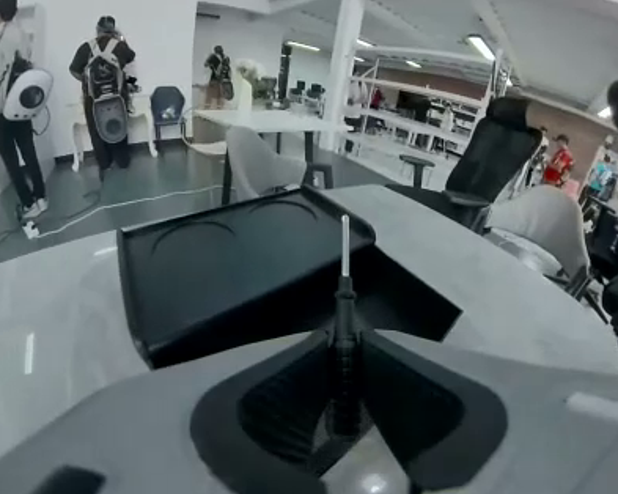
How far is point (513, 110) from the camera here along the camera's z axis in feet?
2.561

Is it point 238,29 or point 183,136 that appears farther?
point 238,29

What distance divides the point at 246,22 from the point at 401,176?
4692 mm

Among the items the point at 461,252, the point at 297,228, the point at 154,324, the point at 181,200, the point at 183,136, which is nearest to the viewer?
the point at 154,324

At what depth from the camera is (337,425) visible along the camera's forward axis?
98 millimetres

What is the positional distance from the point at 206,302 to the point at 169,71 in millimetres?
3413

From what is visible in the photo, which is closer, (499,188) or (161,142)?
(499,188)

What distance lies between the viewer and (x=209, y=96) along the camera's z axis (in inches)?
172.81

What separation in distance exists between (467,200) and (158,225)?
1.025 m

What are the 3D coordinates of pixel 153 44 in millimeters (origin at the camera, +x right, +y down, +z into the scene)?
(-1923, -2246, 1946)

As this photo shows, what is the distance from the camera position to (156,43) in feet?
6.407

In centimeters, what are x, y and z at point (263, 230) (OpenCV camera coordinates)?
(-5.2, -1.8, 26.9)

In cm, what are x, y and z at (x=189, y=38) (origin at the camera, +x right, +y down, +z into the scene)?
(-159.2, -249.6, 215.2)

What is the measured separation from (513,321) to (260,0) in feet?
18.327

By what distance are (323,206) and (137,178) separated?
2.571 metres

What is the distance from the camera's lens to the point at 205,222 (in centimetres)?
26.6

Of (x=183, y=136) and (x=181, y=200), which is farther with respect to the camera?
(x=183, y=136)

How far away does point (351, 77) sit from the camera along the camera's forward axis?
280.4cm

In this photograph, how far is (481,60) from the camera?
4.783 ft

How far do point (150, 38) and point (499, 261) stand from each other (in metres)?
3.604

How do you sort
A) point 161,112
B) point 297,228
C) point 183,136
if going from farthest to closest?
1. point 183,136
2. point 161,112
3. point 297,228

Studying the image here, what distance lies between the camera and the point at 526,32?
5.660 ft

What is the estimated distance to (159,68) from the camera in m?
2.165
